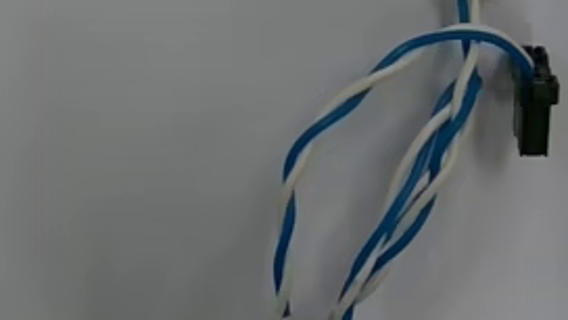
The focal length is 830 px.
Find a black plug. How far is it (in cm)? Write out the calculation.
Pixel: (531, 103)
Opposite edges: (536, 47), (536, 155)
Size in pixels = 155 - 47 = 108 px
Real size ≈ 1.3 cm
Depth = focal length × real size / size in pixels = 830 × 1.3 / 108 = 10.0 cm
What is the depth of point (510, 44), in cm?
10.0
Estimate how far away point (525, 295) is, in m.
0.112
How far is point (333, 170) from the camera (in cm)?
10.6
